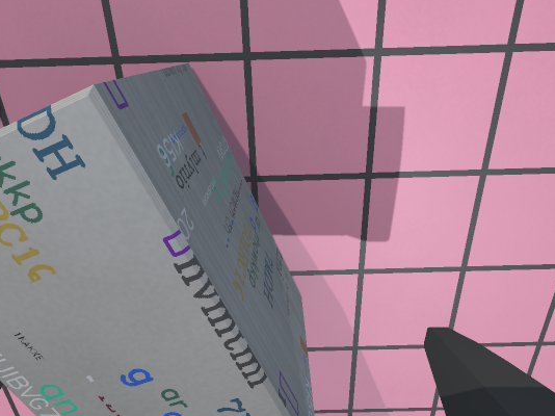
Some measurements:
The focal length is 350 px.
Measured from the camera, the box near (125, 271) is 4.6 centimetres away.
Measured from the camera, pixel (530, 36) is 7.7 centimetres away.
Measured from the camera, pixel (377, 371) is 12.1 centimetres away.
